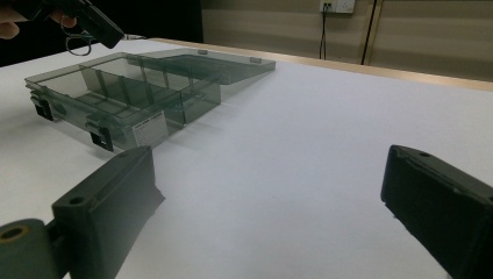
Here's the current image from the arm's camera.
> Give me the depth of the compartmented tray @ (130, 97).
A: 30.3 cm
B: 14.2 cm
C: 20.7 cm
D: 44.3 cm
A: 30.3 cm
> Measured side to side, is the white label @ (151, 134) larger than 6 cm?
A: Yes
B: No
B: No
